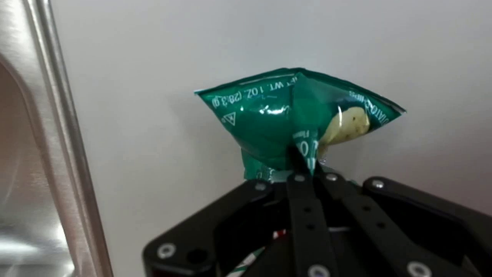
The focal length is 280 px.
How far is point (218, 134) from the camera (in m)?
0.22
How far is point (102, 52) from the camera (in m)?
0.19
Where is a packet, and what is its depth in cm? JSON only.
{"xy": [265, 123], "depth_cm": 14.4}
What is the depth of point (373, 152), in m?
0.23
